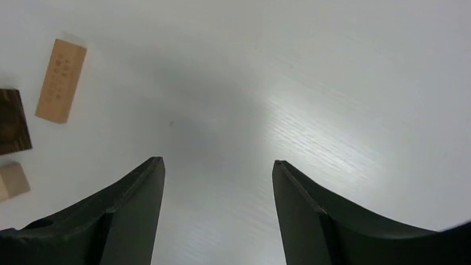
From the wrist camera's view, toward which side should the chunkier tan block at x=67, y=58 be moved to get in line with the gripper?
right
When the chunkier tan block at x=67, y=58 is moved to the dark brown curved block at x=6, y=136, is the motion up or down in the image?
down
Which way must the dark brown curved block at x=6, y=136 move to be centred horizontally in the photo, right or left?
right
